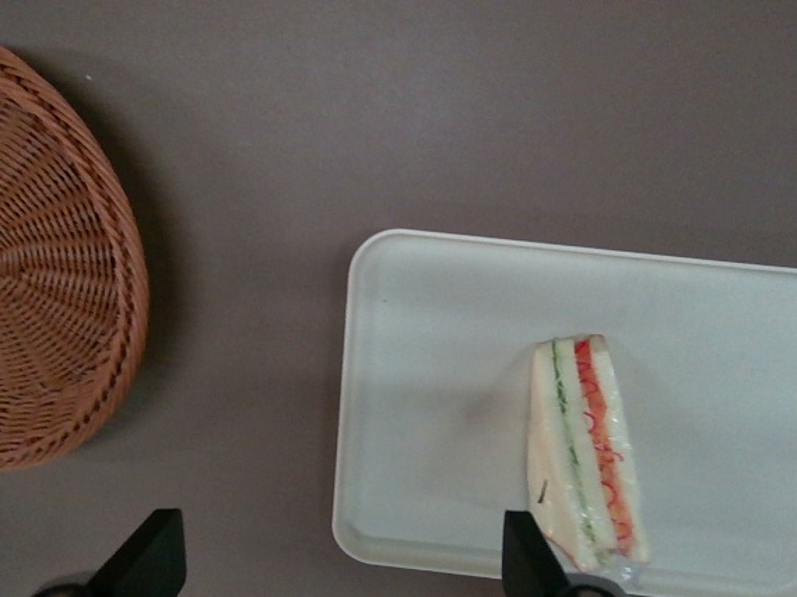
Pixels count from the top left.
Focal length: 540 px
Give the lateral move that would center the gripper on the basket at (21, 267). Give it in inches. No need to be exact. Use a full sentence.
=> I need to move sideways to line up with the basket at (21, 267), and the move is 10 inches to the left.
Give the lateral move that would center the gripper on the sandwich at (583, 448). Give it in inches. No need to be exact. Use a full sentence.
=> I need to move sideways to line up with the sandwich at (583, 448), and the move is 5 inches to the right.
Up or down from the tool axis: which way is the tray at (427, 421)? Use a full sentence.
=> In gripper coordinates, the vertical direction toward the tray at (427, 421) is down.
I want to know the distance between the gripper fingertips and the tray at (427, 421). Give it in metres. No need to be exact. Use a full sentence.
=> The tray at (427, 421) lies roughly 0.24 metres from the fingertips.
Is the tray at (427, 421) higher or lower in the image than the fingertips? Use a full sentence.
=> In the image, the tray at (427, 421) appears higher than the fingertips.
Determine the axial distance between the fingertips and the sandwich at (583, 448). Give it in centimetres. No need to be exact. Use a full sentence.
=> Measured along the approach axis, the fingertips are short of the sandwich at (583, 448) by 17 centimetres.
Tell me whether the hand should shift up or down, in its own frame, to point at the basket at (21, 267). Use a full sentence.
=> In the gripper's frame, pointing straight at the basket at (21, 267) requires the gripper to move up.
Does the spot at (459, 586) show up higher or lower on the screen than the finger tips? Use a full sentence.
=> In the image, the spot at (459, 586) appears lower than the finger tips.
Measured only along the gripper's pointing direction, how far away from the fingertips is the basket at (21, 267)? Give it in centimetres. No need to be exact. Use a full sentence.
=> The approach-axis offset between the TCP and the basket at (21, 267) is 23 centimetres.
